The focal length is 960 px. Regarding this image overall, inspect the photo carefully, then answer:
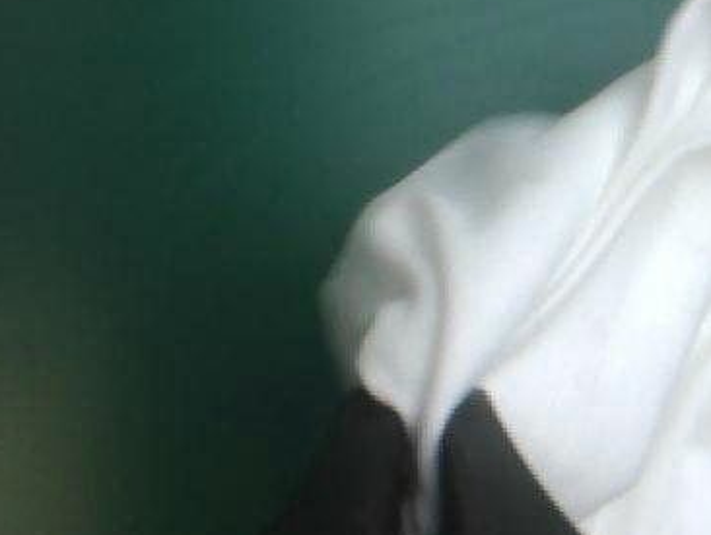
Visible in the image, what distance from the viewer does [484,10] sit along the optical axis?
0.283m

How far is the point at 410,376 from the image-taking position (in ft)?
0.381

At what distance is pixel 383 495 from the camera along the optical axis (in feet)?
0.302

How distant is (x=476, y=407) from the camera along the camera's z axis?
0.109m

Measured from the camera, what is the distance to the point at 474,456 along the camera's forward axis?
9.8 centimetres

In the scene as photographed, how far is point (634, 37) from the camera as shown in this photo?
280mm

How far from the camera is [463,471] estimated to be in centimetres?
9.5
